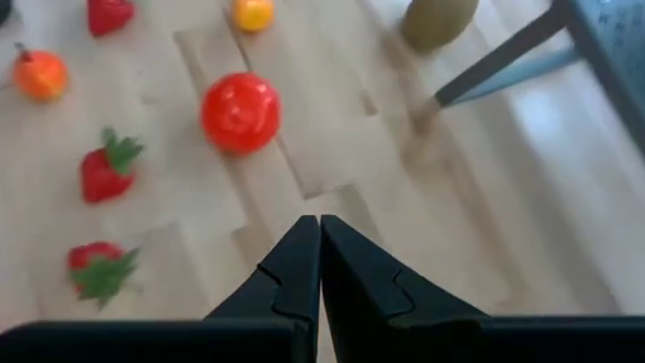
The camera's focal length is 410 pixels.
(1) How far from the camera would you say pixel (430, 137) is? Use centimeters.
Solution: 35 centimetres
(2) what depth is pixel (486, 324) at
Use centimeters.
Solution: 4 centimetres
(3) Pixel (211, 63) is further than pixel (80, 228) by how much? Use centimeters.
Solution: 6 centimetres
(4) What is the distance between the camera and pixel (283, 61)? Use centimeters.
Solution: 32 centimetres
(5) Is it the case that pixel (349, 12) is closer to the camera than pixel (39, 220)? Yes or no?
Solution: no
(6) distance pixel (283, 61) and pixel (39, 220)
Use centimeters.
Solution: 20 centimetres
